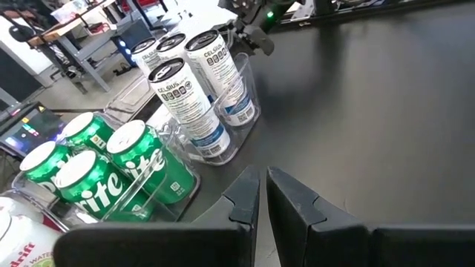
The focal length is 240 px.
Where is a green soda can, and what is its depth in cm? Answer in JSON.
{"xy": [41, 164], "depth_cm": 35.0}
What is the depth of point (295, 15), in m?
0.641
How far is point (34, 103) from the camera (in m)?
2.214
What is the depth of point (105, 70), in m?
3.418
